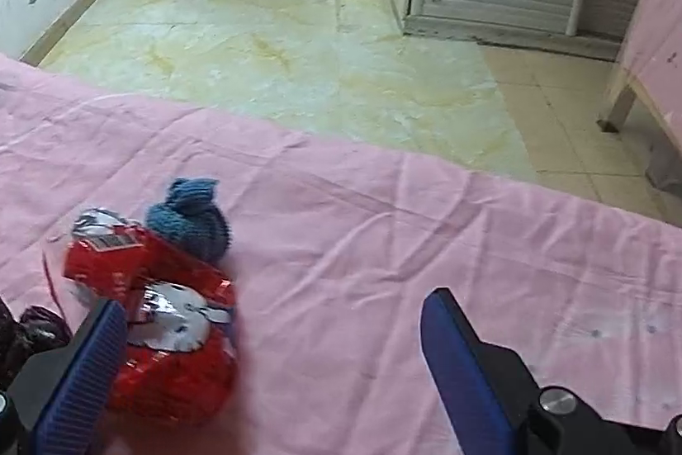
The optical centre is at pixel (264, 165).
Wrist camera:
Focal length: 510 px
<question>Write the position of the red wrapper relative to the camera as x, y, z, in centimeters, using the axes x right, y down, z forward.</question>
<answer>[-2.8, 4.9, 14.4]</answer>
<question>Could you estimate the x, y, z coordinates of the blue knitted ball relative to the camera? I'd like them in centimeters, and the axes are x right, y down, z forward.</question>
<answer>[-2.9, 1.8, 18.7]</answer>
